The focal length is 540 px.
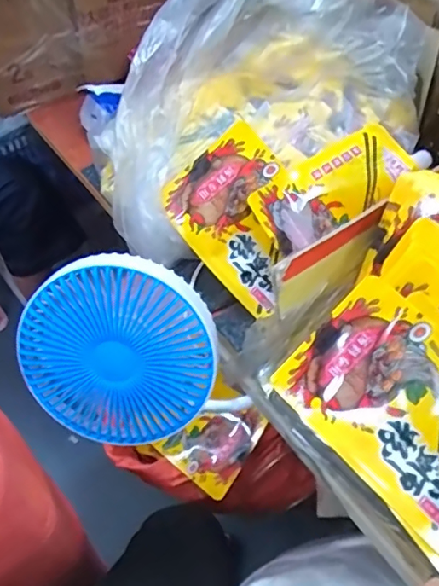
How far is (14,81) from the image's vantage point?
2.594ft

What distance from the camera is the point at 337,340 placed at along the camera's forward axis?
416 millimetres

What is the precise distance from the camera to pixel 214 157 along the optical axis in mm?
516

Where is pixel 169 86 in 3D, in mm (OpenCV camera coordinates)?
(-45, -185, 474)

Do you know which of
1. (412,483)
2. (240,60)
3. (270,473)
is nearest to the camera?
(412,483)

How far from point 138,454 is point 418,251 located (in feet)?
1.541

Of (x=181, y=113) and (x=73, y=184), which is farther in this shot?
(x=73, y=184)

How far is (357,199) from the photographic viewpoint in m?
0.526

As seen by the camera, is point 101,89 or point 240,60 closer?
point 240,60

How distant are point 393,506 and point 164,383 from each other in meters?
0.191

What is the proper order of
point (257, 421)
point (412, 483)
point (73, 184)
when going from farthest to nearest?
point (73, 184), point (257, 421), point (412, 483)

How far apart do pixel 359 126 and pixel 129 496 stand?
93.2cm

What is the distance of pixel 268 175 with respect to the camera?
0.516 metres

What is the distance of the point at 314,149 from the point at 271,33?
0.423ft

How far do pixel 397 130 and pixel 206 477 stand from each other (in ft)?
1.441

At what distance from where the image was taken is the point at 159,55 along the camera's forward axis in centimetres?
46.1

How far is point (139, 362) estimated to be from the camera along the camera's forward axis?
0.435m

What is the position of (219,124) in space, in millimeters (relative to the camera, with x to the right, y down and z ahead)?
(0, -179, 564)

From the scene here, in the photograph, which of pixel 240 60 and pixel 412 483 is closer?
pixel 412 483

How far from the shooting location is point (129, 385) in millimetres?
441

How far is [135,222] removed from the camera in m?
0.505

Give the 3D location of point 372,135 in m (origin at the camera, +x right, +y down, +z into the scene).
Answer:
(0.153, -0.158, 0.541)

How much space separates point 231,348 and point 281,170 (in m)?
0.177
